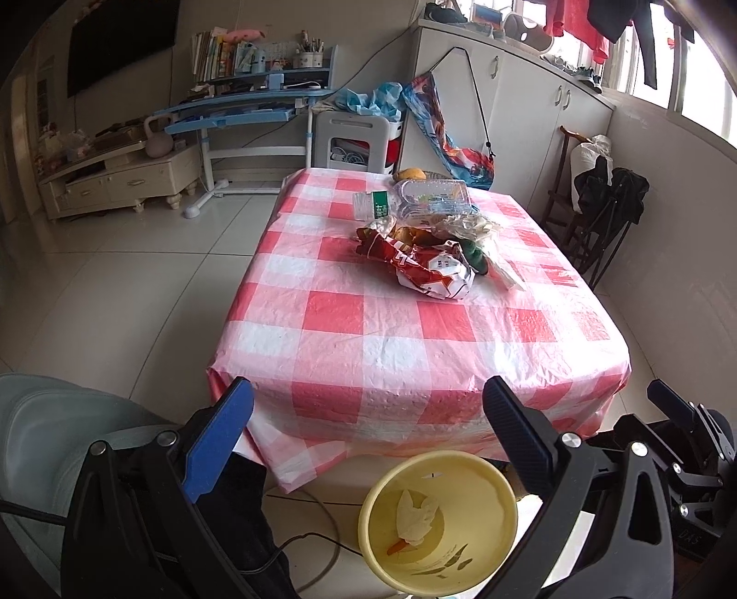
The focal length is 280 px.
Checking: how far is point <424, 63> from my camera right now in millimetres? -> 914mm
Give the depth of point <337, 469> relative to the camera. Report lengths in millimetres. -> 521mm
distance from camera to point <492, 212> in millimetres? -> 508mm
